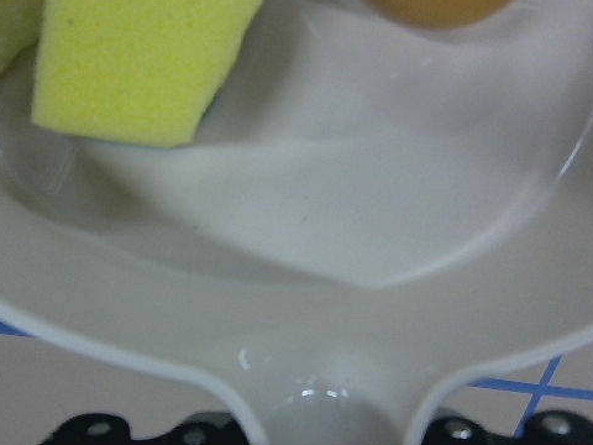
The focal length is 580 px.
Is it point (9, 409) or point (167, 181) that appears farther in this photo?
point (9, 409)

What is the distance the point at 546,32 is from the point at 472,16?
3.7 centimetres

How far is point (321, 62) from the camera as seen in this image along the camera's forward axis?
189mm

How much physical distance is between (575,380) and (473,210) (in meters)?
0.353

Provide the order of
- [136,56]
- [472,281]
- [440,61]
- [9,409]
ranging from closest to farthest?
[136,56] < [472,281] < [440,61] < [9,409]

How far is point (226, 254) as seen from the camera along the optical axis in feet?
0.583

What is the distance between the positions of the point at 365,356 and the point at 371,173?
7.4 cm

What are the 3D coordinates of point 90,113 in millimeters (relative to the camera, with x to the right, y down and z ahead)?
(-55, -29, 154)

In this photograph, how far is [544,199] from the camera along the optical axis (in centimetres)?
19.1

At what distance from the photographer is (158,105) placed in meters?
0.159

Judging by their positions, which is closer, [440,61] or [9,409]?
[440,61]

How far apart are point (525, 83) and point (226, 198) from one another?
10.7 centimetres

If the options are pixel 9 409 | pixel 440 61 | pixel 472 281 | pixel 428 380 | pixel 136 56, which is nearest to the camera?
pixel 428 380

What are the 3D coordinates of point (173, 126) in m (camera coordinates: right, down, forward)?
(-0.035, -0.027, 0.163)

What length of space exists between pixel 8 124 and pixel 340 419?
0.416ft

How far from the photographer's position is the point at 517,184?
0.637ft

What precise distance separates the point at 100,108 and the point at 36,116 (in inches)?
0.65

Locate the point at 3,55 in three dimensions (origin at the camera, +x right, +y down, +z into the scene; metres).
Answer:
(-0.081, -0.046, 0.159)

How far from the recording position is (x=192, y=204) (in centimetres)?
18.1

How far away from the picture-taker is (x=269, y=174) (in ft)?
0.616

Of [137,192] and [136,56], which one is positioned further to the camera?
[137,192]

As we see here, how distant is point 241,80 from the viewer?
0.185 m

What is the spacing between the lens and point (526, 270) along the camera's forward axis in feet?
0.557
